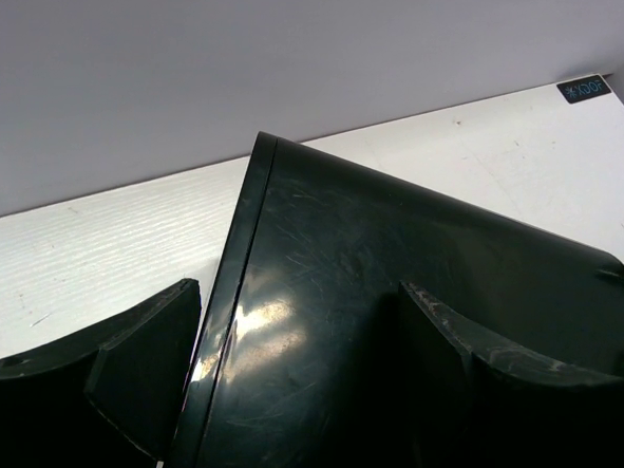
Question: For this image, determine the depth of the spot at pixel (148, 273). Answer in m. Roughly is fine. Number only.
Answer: 0.30

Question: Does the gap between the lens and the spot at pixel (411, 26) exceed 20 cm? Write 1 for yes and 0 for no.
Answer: 1

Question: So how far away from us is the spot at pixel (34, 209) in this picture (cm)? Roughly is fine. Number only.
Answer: 30

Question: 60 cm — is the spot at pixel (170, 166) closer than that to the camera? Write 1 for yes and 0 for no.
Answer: 1

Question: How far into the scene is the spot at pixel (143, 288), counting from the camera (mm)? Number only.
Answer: 297

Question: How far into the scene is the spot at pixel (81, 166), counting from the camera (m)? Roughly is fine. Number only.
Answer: 0.29

